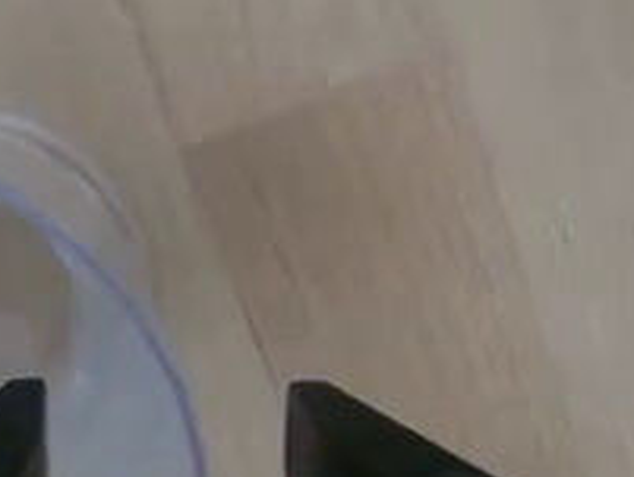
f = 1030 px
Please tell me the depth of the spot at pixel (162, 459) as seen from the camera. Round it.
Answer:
roughly 18 cm
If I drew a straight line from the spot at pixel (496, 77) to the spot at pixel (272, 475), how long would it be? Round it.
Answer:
roughly 8 cm
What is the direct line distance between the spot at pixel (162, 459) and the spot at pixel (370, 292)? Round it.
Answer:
roughly 5 cm
